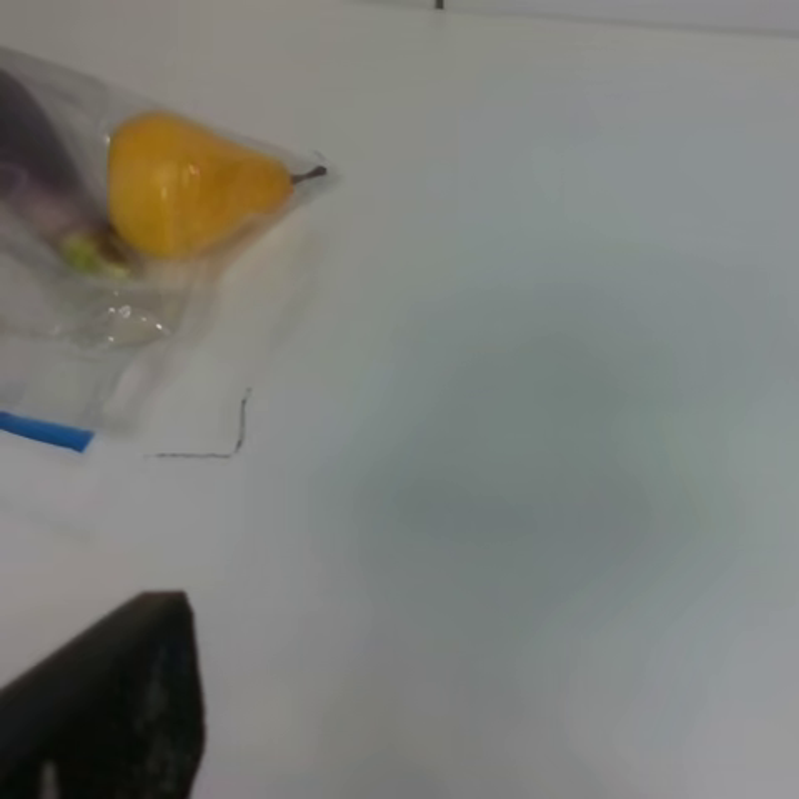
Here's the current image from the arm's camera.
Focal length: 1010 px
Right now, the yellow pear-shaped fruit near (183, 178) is 44.6 cm from the gripper tips.
